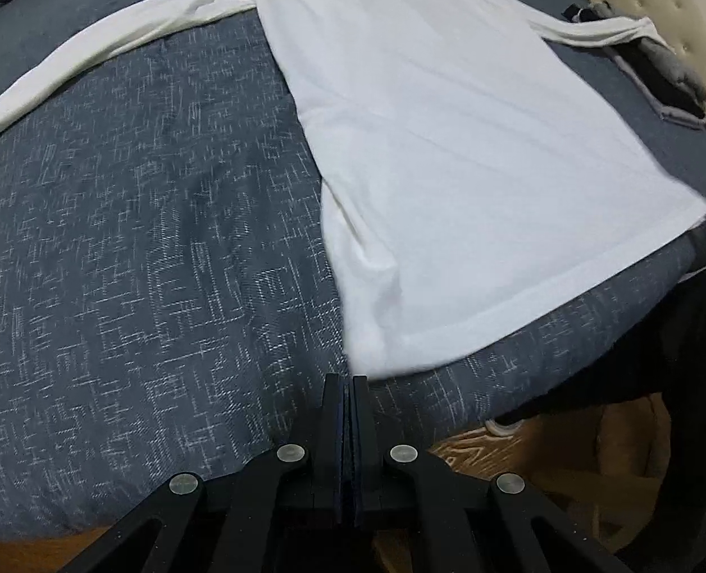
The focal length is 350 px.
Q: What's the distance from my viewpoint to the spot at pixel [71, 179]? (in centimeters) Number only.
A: 16.1
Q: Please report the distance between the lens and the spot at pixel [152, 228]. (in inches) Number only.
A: 6.3
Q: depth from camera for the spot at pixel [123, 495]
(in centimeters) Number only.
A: 11.1
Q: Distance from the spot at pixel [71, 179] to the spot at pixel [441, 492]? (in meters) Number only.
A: 0.249
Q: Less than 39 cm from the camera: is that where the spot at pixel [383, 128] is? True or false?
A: True
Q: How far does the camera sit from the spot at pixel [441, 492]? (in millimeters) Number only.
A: 57
